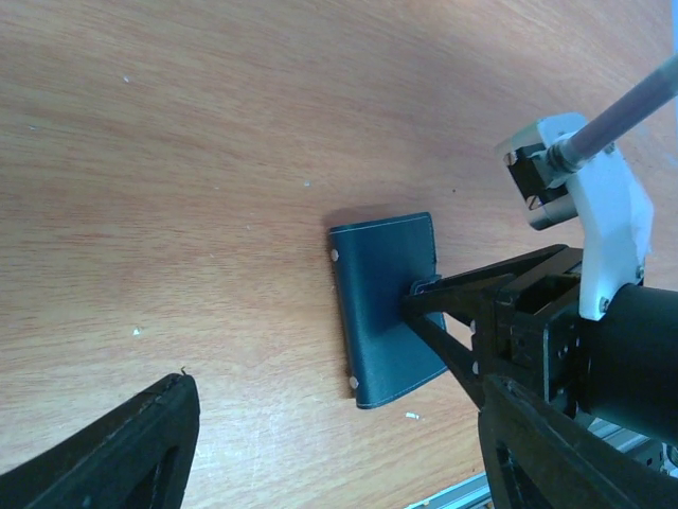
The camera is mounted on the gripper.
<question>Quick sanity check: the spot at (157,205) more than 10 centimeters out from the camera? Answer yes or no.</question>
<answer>Yes.</answer>
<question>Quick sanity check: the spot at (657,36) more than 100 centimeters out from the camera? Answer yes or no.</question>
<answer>No.</answer>
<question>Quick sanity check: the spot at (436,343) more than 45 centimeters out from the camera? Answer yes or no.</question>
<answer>No.</answer>
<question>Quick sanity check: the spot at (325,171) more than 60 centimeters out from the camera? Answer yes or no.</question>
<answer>No.</answer>
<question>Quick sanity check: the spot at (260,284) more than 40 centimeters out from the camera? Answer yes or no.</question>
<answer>No.</answer>
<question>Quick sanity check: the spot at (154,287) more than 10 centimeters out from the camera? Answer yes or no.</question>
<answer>Yes.</answer>
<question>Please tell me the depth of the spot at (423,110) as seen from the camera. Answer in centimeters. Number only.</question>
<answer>29.1</answer>
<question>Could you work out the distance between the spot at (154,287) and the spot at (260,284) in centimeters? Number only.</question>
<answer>5.1</answer>
